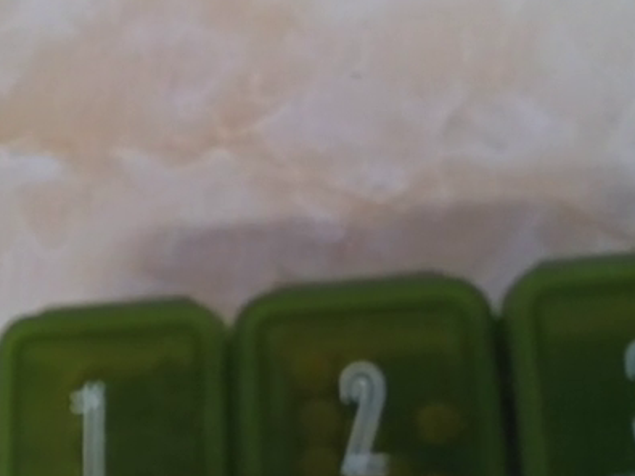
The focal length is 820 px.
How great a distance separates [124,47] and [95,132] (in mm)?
16

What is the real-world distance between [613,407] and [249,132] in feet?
0.22

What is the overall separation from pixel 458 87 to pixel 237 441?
0.06m

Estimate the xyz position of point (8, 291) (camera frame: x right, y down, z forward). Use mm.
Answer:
(-47, 8, 121)

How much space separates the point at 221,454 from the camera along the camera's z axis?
8.4cm

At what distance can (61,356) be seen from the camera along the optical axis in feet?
0.30

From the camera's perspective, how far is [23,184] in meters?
0.13

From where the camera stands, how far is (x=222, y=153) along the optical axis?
0.403 ft

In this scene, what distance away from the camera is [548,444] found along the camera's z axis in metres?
0.08

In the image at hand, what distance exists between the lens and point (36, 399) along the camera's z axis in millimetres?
89

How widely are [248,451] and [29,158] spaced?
2.71 inches

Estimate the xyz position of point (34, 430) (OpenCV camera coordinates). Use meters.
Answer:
(-0.032, 0.022, 0.088)

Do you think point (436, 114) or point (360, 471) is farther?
point (436, 114)

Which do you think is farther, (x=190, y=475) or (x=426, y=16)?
(x=426, y=16)

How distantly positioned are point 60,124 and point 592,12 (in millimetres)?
86

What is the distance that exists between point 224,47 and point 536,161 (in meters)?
0.05

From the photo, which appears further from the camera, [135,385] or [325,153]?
[325,153]

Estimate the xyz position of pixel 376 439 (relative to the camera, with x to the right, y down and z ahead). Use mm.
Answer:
(6, 20, 82)

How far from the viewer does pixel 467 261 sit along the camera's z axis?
0.11m

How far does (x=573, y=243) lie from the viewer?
11.1 cm

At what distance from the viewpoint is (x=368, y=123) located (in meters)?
0.12
